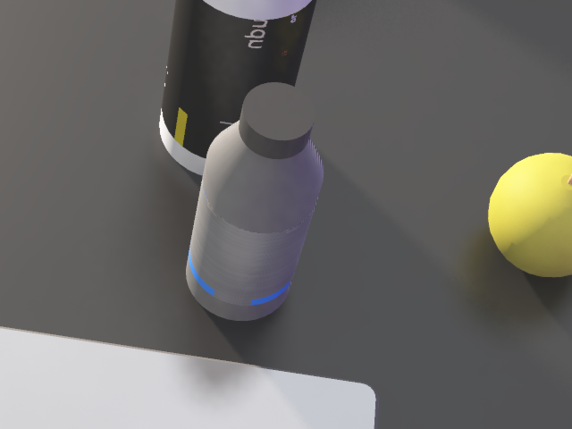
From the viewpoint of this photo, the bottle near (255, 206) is 58 cm away.
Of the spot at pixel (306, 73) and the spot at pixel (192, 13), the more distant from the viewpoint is the spot at pixel (306, 73).
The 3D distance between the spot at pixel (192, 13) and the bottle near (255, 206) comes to 10 cm.
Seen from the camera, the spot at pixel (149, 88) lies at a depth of 72 cm.
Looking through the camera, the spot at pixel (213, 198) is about 59 cm away.
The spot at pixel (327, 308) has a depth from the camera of 67 cm.
